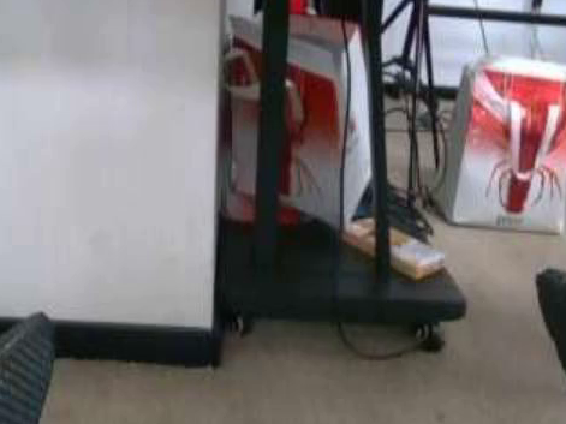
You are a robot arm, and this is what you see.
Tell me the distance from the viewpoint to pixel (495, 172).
148.1 cm
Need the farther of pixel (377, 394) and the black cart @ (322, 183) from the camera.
the black cart @ (322, 183)
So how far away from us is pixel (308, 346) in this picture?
97.6 cm
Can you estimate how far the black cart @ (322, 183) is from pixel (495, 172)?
60.8 cm
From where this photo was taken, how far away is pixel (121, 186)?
82.4 cm
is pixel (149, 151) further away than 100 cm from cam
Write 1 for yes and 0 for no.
0
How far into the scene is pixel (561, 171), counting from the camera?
147.8 cm
